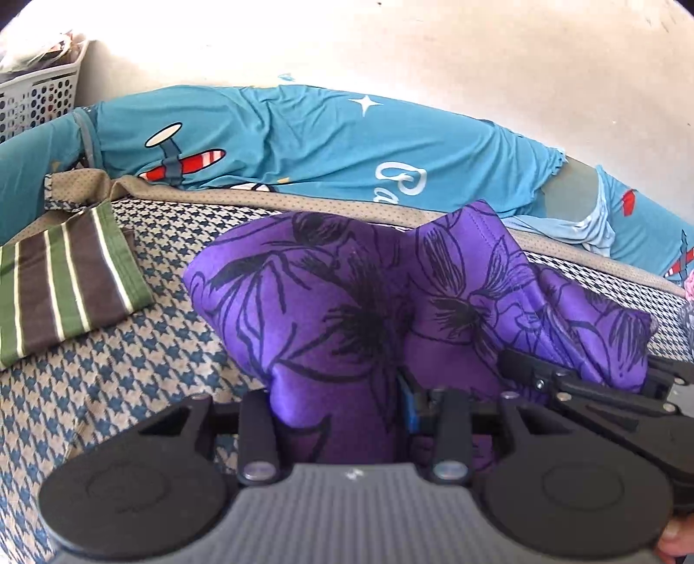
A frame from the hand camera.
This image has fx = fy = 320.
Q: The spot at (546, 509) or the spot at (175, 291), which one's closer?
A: the spot at (546, 509)
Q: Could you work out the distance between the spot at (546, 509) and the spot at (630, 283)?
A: 66.4 centimetres
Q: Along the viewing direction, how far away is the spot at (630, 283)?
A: 46.4 centimetres
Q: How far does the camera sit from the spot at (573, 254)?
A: 45.8 centimetres
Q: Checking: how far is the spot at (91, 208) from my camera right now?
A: 30.0 centimetres
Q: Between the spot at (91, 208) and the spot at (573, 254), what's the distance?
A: 73.3 centimetres
